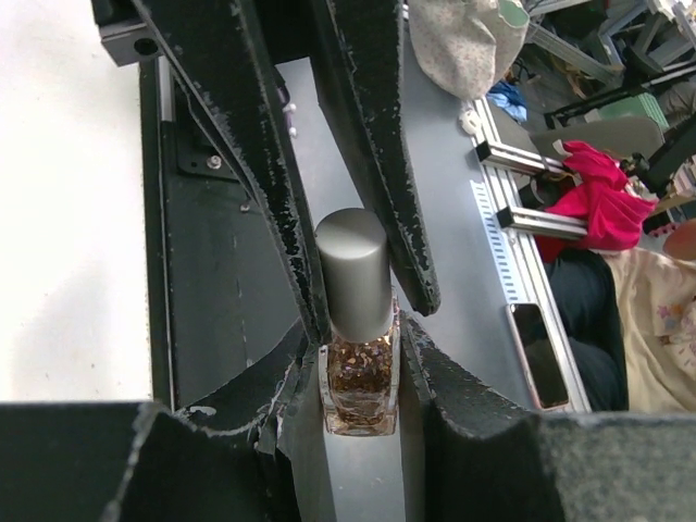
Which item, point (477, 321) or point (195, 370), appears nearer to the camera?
point (195, 370)

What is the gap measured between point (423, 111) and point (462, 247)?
23.9 cm

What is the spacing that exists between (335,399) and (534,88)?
141.38 inches

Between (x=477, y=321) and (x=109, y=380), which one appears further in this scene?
(x=477, y=321)

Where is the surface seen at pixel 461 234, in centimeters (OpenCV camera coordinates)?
(16.5, -3.8, 67.8)

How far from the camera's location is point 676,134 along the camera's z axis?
2.517ft

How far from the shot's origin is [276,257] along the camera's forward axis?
488 mm

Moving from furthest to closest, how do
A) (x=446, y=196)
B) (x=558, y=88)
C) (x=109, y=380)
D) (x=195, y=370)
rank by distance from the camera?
(x=558, y=88), (x=446, y=196), (x=195, y=370), (x=109, y=380)

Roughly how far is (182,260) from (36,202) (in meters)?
0.120

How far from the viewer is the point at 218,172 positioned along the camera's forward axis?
48.4cm

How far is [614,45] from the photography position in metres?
3.359

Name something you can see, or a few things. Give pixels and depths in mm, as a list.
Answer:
- small polish bottle (359,383): 120 mm
- cap (353,272): 102 mm

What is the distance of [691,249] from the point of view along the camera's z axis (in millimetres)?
845

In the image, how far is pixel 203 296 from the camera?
430 millimetres

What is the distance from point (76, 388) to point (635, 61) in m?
3.581

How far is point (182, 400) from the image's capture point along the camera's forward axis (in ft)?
1.262

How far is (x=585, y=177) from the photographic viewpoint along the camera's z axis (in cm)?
86.6

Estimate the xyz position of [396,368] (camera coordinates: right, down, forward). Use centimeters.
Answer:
(1.2, 2.7, 12.0)
